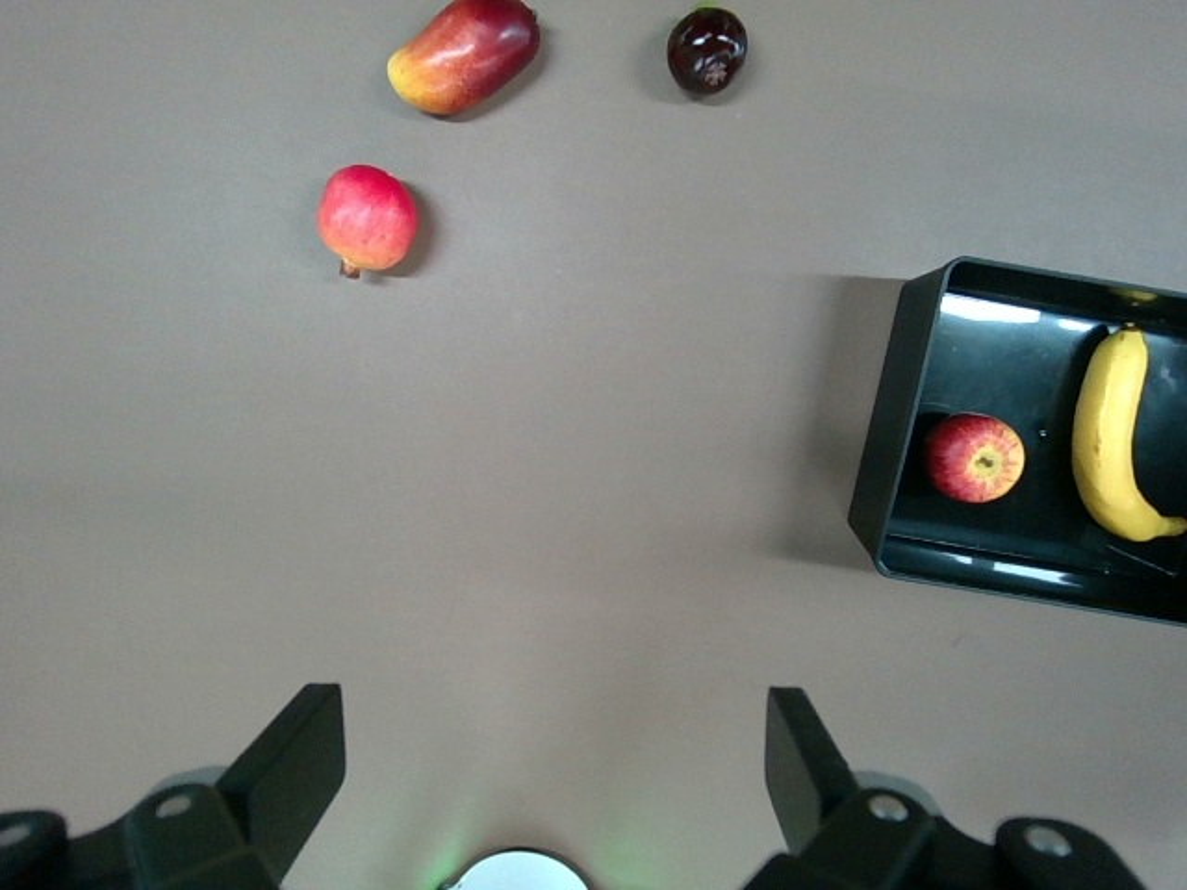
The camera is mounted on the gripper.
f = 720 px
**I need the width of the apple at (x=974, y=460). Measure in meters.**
approx. 0.07m

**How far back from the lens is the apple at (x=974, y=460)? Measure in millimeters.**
approx. 563mm

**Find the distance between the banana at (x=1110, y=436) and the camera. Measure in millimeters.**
approx. 579mm

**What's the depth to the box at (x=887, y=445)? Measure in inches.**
approx. 23in

